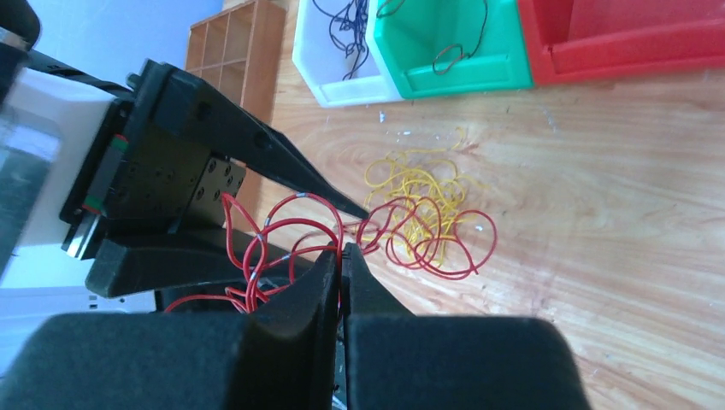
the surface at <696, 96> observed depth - 22.7 centimeters
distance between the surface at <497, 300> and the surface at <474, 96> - 18.0 centimeters
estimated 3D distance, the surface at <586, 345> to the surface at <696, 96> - 17.8 centimeters
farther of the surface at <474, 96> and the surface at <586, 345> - the surface at <474, 96>
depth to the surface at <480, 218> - 32.1 centimeters
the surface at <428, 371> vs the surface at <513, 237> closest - the surface at <428, 371>
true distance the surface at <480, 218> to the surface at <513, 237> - 3.3 centimeters
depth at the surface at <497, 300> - 30.5 centimeters
